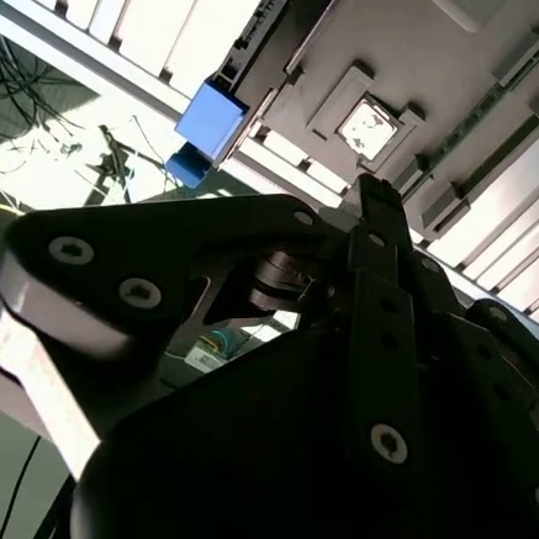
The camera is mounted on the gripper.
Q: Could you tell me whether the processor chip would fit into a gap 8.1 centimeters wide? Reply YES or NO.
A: YES
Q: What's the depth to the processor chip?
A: 34.5 centimeters
